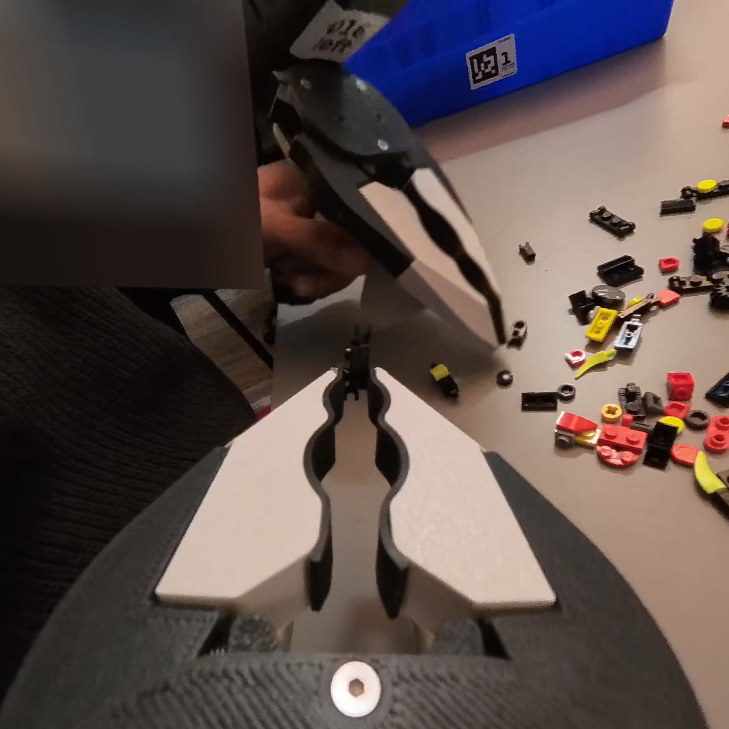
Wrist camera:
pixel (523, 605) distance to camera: 60 mm.
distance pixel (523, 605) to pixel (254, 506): 50 mm.
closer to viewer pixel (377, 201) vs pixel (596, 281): Pixel (377, 201).
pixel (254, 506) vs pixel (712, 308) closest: Pixel (254, 506).
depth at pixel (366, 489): 205 mm.
